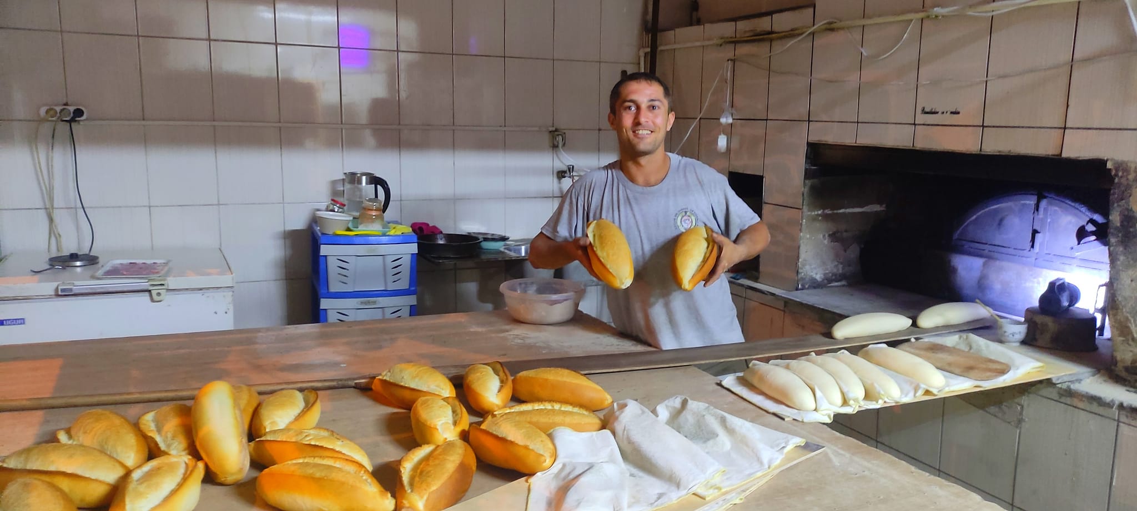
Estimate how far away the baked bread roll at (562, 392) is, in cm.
135.8
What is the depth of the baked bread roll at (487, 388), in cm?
135.1
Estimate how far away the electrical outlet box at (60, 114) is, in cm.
320.3
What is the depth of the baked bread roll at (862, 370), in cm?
149.5
